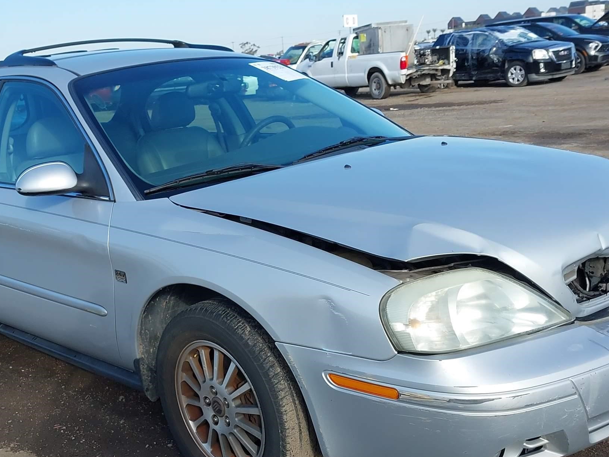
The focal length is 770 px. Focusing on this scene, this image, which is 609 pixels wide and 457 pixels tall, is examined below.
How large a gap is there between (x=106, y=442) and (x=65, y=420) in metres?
0.38

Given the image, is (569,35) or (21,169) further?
(569,35)

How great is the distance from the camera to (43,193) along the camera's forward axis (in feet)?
10.1

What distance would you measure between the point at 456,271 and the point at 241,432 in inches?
40.5

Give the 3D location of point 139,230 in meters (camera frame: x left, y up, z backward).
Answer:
(0.65, -0.01, -3.00)

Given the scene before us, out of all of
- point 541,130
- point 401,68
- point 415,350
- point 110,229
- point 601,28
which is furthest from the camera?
point 601,28

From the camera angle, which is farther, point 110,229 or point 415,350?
point 110,229

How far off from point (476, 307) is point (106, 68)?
2.19 meters

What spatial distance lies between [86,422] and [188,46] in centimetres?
215

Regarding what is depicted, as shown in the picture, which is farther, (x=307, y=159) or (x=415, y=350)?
(x=307, y=159)

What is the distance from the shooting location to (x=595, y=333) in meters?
2.43

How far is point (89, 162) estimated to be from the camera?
3.27m

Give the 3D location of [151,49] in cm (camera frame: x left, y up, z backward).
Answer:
(82, 95, -415)

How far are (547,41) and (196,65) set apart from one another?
19.2 meters

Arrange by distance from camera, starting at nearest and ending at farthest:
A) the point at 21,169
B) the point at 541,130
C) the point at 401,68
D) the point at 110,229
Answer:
the point at 110,229
the point at 21,169
the point at 541,130
the point at 401,68

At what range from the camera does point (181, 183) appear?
314 centimetres

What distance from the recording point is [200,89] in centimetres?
373

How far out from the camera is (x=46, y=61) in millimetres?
3803

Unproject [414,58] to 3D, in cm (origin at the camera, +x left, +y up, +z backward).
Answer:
(-301, 469, -2214)

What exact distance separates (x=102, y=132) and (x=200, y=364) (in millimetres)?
1131

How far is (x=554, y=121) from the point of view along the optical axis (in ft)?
42.8

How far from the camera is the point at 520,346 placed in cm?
232

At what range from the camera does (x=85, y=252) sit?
3234 mm
